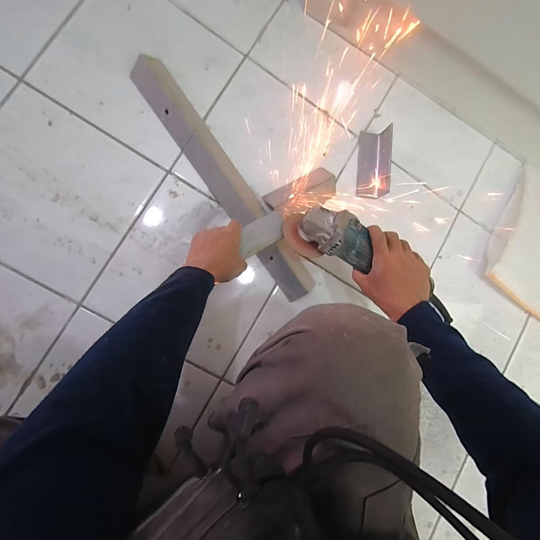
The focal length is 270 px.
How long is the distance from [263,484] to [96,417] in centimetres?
12.5

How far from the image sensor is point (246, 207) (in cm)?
52.9

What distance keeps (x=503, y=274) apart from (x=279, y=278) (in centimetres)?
52.8

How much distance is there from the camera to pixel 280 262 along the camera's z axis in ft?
1.793

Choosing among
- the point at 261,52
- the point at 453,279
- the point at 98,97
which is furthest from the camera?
the point at 453,279

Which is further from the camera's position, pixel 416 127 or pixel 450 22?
pixel 416 127

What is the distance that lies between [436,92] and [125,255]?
30.92 inches

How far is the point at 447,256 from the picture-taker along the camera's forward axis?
2.071 feet

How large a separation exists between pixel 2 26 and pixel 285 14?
0.536 meters

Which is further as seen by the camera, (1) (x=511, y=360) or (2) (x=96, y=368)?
(1) (x=511, y=360)

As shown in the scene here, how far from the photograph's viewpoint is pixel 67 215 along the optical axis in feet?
1.642

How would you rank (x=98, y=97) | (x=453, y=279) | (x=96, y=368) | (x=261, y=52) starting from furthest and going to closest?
(x=453, y=279)
(x=261, y=52)
(x=98, y=97)
(x=96, y=368)

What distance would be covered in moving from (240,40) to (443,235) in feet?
2.056

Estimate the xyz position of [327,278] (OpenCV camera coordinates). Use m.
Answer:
(0.125, 0.018, 0.587)

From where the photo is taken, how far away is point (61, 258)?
0.495 meters

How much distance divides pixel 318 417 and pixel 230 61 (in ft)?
2.213

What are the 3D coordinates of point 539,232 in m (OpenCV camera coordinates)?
(0.629, -0.086, 0.633)

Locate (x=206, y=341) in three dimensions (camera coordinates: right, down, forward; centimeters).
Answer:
(-12.7, 14.2, 54.0)

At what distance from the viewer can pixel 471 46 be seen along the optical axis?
1.834 feet

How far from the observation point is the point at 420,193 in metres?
0.634

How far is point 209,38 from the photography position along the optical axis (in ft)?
1.855

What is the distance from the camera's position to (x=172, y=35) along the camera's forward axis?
0.551 metres

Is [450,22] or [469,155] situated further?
[469,155]
